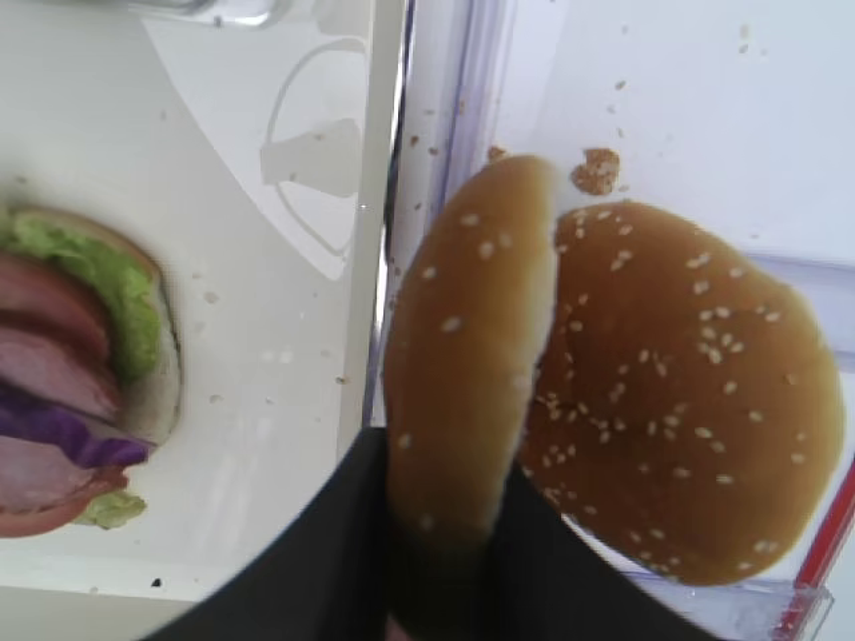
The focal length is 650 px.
Would a ruler show the crumb at (595, 176) as wider than 0.03 metres?
=> No
Can you tell how far the domed sesame bun at (684, 437) is from the camera? (in metres) Just the number.
=> 0.121
